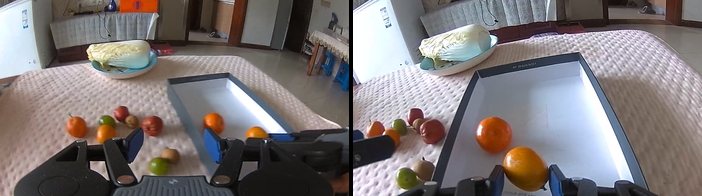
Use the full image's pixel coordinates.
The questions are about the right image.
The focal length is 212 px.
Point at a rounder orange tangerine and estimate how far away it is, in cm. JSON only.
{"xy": [493, 135], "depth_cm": 21.9}
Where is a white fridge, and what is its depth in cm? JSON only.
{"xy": [374, 37], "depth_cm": 147.6}
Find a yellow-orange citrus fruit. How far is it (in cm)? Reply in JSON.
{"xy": [525, 168], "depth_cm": 13.2}
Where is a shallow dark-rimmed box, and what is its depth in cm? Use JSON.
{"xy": [606, 103], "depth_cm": 21.1}
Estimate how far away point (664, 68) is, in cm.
31.6
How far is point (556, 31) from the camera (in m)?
1.734
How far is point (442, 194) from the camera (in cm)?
8.3
